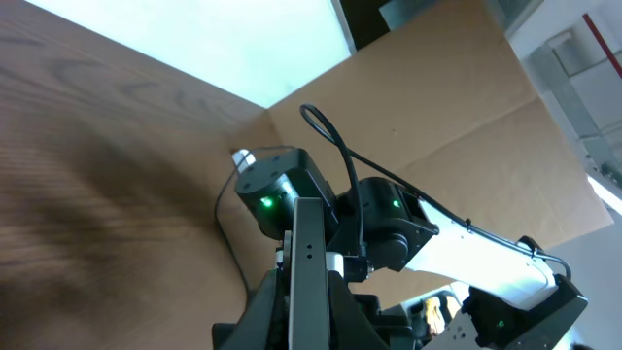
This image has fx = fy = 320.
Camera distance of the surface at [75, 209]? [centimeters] Roughly 33.2 cm
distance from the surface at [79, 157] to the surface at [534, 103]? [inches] Roughly 41.0 in
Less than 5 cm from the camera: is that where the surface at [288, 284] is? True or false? False
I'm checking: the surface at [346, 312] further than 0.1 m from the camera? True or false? False
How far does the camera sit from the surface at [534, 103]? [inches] Roughly 34.4 in
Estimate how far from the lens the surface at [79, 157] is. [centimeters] Roughly 36.6 cm
